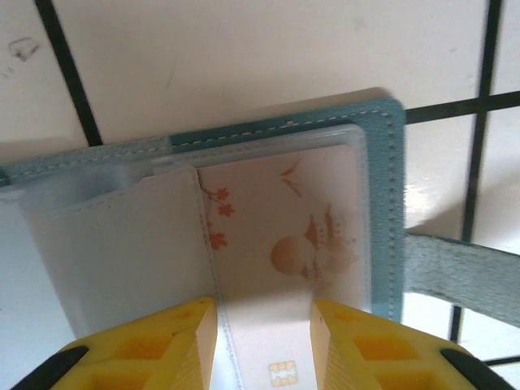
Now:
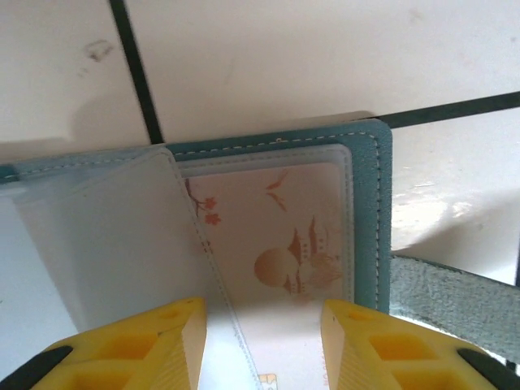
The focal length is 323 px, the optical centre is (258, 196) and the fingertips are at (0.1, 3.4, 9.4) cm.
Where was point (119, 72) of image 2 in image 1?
[50, 70]
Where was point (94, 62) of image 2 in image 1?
[20, 61]
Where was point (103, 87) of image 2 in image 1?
[33, 88]
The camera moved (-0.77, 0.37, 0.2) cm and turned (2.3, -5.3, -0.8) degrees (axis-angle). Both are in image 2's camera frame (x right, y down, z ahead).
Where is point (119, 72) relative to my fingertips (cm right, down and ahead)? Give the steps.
Match in image 1: (50, 70)
Lens distortion: small
Without the rotation = (50, 70) rotated by (-2.3, 5.3, 0.8) degrees = (94, 88)
Disparity in x = 94 - 119 = -25 px
Pixels from centre = 94 - 258 = -164 px
Depth = (focal length * move right - pixels from centre * move ahead) / disparity = (323 * (-0.77) - (-164) * 0.2) / (-25) = (-248.71 - (-32.8)) / (-25) = -215.91 / (-25) = 8.6 cm
Right of the camera = (x - centre x) * depth / focal length = (119 - 258) * 8.6 / 323 = -3.7 cm
Down from the camera = (y - centre y) * depth / focal length = (72 - 196) * 8.6 / 323 = -3.3 cm
Offset = (right, down, depth) - fingertips = (-3.7, -3.3, 8.6) - (0.1, 3.4, 9.4) = (-3.8, -6.7, -0.8) cm
Between the fingers? no
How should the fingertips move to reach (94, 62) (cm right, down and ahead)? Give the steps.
Match in image 1: (20, 61)
Lens distortion: small
Without the rotation = (20, 61) rotated by (-2.3, 5.3, 0.8) degrees = (68, 81)
Disparity in x = 68 - 94 = -26 px
Pixels from centre = 68 - 258 = -190 px
Depth = (focal length * move right - pixels from centre * move ahead) / disparity = (323 * (-0.77) - (-190) * 0.2) / (-26) = (-248.71 - (-38)) / (-26) = -210.71 / (-26) = 8.1 cm
Right of the camera = (x - centre x) * depth / focal length = (94 - 258) * 8.1 / 323 = -4.1 cm
Down from the camera = (y - centre y) * depth / focal length = (62 - 196) * 8.1 / 323 = -3.4 cm
Offset = (right, down, depth) - fingertips = (-4.1, -3.4, 8.1) - (0.1, 3.4, 9.4) = (-4.2, -6.8, -1.3) cm
Between the fingers? no
